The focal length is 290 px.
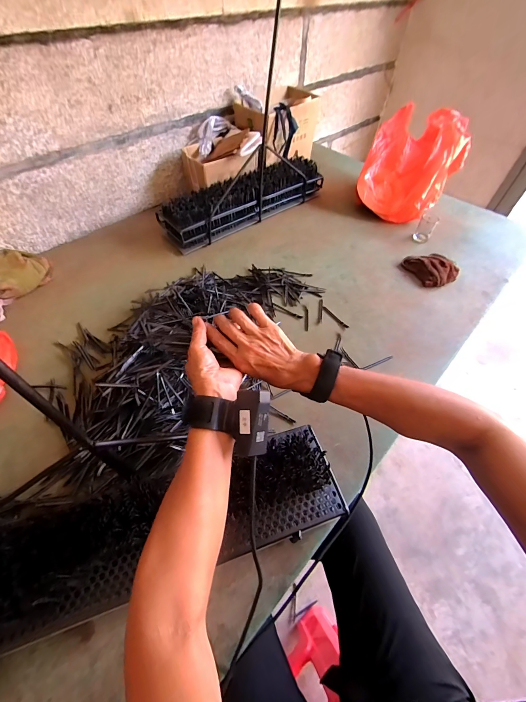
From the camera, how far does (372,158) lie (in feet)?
3.11

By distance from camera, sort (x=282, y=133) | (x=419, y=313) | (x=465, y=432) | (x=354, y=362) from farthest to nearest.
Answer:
(x=282, y=133) > (x=419, y=313) > (x=354, y=362) > (x=465, y=432)

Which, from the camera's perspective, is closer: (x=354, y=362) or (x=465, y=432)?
(x=465, y=432)

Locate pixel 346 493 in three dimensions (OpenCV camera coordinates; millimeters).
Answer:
(148, 251, 519)

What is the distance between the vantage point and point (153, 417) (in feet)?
1.79

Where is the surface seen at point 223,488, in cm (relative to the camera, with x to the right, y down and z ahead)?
(-4.1, 14.4, 30.9)

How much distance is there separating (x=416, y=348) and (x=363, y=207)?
22.86 inches

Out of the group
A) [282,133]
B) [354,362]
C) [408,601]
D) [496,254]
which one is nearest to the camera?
[408,601]

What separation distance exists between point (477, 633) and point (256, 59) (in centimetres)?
189.2

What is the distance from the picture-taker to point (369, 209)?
1.00 meters

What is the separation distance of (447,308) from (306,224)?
528 millimetres

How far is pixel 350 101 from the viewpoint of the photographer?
1.34 m

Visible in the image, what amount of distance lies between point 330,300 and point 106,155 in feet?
2.53

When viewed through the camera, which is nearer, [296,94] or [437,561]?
[437,561]

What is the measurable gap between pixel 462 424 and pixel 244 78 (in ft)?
4.04

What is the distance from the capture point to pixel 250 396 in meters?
0.32

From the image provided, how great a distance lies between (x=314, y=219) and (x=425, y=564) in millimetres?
1180

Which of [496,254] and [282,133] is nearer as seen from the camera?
[496,254]

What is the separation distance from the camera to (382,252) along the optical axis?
90.8cm

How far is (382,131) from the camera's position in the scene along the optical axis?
95.8cm

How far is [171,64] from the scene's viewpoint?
0.83 metres

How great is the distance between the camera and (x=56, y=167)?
794mm

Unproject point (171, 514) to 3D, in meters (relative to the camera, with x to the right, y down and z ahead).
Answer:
(-0.086, 0.153, 0.278)
